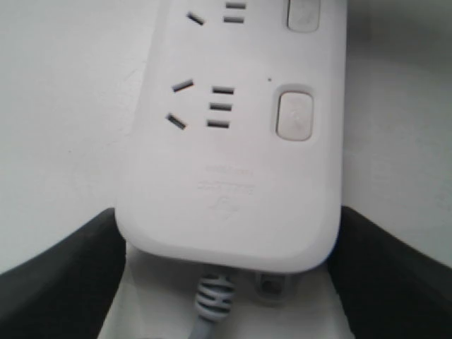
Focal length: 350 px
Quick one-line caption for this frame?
A white power strip with a grey cord between two dark gripper fingers, against a pale surface.
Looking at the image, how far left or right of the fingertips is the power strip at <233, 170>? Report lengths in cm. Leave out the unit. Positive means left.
-0.1
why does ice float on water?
Ice is less dense than liquid water because water expands as it freezes.
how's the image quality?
Soft and slightly blurry
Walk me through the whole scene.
A white power strip with slotted outlets and rectangular switches runs up from the middle of the frame to the top edge. Two dark gripper fingers sit on either side of its lower end, and a grey cord with a ribbed sleeve comes out below it. The background is a plain pale surface.
